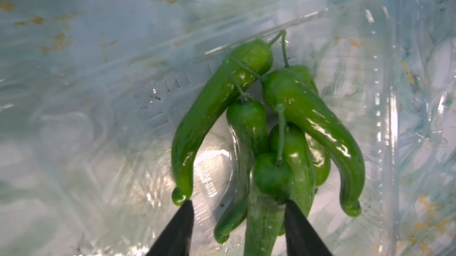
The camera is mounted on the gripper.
- I'd like the distance from the camera to the small green pepper at pixel [246, 115]. Report lengths in inches. Digits only.
= 4.2
- Please tell me how far I should go up or down in the end effector's frame to center on the small green pepper at pixel [246, 115]. Report lengths in inches. Digits only. Use signs: + is down.
= -1.3
